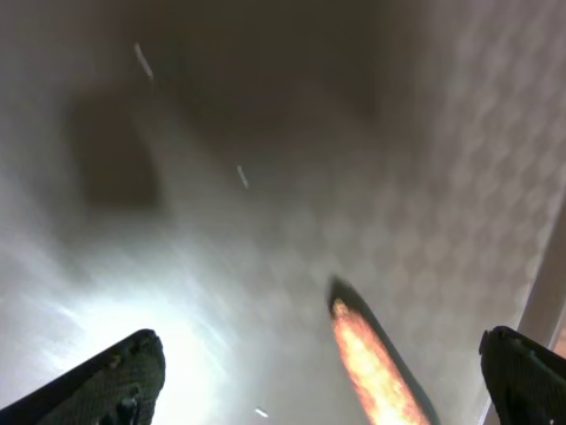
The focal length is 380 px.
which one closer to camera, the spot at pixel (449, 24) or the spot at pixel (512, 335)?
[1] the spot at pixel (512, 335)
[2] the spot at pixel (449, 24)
[1] the spot at pixel (512, 335)
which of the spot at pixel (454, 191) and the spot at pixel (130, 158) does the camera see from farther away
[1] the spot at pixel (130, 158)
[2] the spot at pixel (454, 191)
[2] the spot at pixel (454, 191)
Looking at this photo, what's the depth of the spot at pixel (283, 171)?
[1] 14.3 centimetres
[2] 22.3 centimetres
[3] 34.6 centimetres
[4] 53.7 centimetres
[1] 14.3 centimetres
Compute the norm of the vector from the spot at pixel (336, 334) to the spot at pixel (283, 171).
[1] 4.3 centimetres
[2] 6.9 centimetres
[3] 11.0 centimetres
[2] 6.9 centimetres
